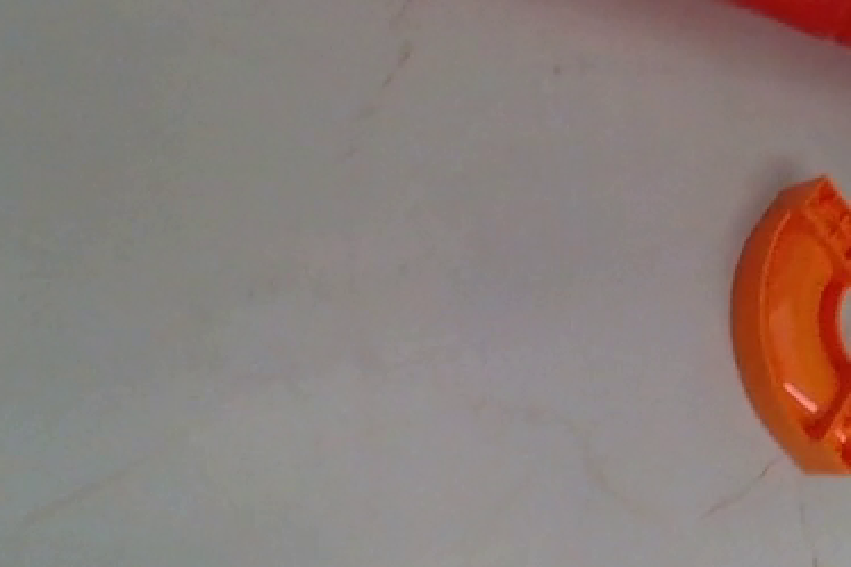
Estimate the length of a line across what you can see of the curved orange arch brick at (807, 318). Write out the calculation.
Physical size ≈ 8.7 cm
Edges: (795, 185), (822, 472)
Size in pixels = √((822 − 795)² + (472 − 185)²) = 288 px
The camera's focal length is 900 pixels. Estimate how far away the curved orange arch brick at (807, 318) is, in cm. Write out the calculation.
Depth = focal length × physical size / size in pixels = 900 × 8.7 / 288 = 27.2 cm
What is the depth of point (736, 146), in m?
0.274
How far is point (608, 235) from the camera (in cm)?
24.8
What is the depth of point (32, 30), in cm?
18.3
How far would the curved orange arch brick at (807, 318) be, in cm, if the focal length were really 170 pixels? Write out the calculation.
Depth = focal length × physical size / size in pixels = 170 × 8.7 / 288 = 5.1 cm
